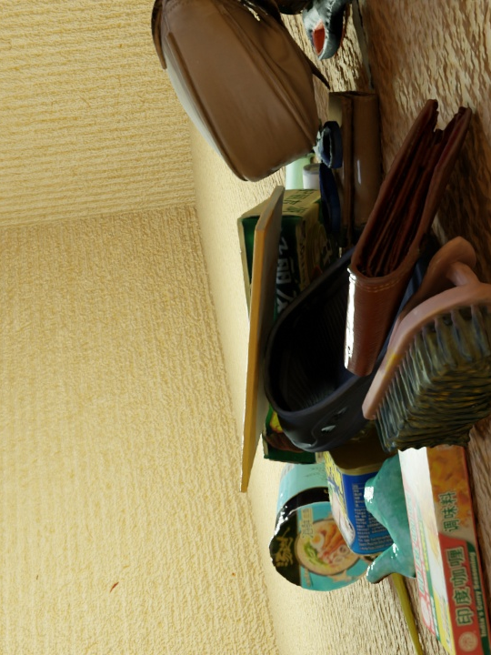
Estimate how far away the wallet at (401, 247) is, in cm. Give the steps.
Endpoints: (458, 108), (354, 373)
Real span ≈ 15.4 cm
Span in the image = √((458 − 354)² + (373 − 108)²) = 285 px
Focal length ≈ 830 px
Depth = focal length × real span ÷ span in the image = 830 × 15.4 ÷ 285 = 44.8 cm
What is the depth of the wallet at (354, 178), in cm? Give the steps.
Endpoints: (341, 91), (354, 244)
Real span ≈ 11.9 cm
Span in the image = √((354 − 341)² + (244 − 91)²) = 154 px
Depth = focal length × real span ÷ span in the image = 830 × 11.9 ÷ 154 = 64.1 cm
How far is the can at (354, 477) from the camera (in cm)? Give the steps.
Endpoints: (353, 438), (371, 557)
Real span ≈ 10.3 cm
Span in the image = √((371 − 353)² + (557 − 438)²) = 120 px
Depth = focal length × real span ÷ span in the image = 830 × 10.3 ÷ 120 = 71.2 cm
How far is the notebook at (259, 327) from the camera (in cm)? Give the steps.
Endpoints: (273, 190), (246, 491)
Real span ≈ 23.8 cm
Span in the image = √((273 − 246)² + (491 − 190)²) = 302 px
Depth = focal length × real span ÷ span in the image = 830 × 23.8 ÷ 302 = 65.4 cm
